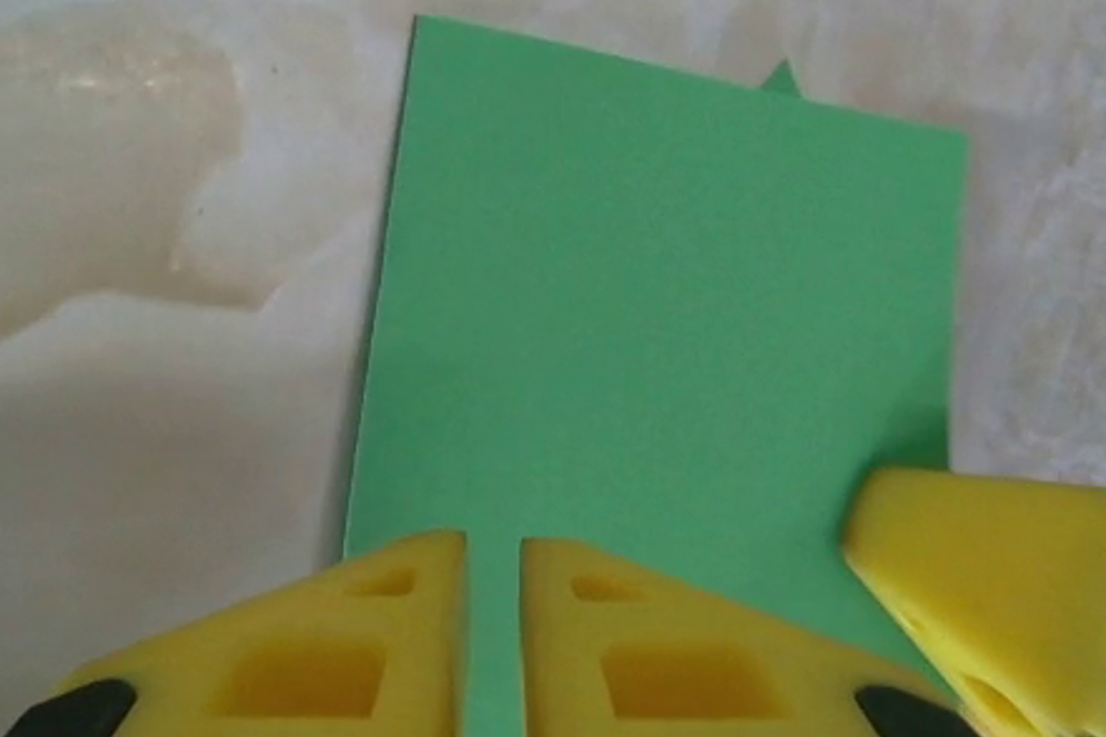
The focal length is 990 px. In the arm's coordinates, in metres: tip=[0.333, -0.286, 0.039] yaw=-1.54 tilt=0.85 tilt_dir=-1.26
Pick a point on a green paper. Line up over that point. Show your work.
Green paper: at (668, 297)
Spot straight below the gripper: (352, 505)
Error right in the picture ≈ 0.044 m
Error up in the picture ≈ 0.017 m
Picture right, in the arm's axes = (cos(yaw), sin(yaw)) = (cos(-1.54), sin(-1.54)) = (0.031, -1.000)
Picture up, in the arm's axes = (-sin(yaw), cos(yaw)) = (1.000, 0.031)
Move = error right × picture right + error up × picture up = 0.044 × (0.031, -1.000) + 0.017 × (1.000, 0.031) = (0.018, -0.043) m
Target = tip + move = (0.333, -0.286) + (0.018, -0.043) = (0.351, -0.329) m
Distance to move = √(0.018² + (-0.043)²) = 0.047 m
Lined up already (within 0.02 m)? 0.047 ≥ 0.02, so no
